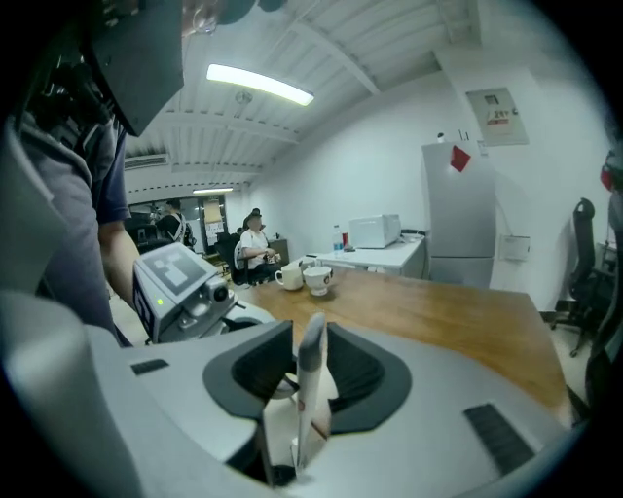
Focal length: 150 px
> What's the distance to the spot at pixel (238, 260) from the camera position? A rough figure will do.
Roughly 6 feet
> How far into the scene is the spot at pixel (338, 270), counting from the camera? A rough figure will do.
Roughly 3 feet
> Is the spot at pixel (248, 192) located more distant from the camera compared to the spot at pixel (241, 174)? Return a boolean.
True
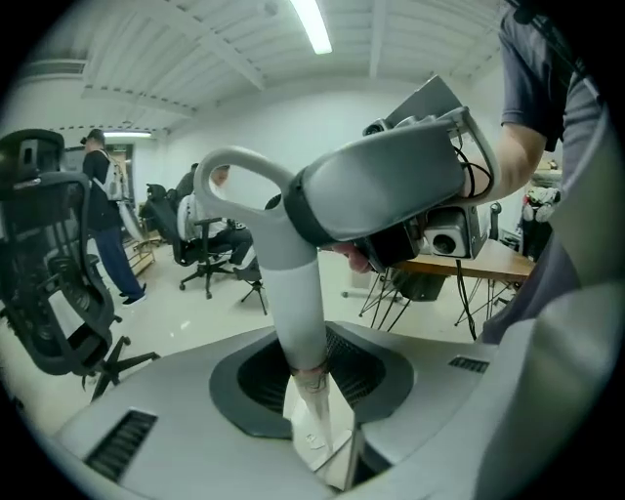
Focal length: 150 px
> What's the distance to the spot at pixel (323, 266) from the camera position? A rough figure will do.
Roughly 6 feet
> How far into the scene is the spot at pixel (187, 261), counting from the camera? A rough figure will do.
Roughly 4 feet
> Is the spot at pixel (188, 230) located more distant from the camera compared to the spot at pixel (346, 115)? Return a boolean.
False
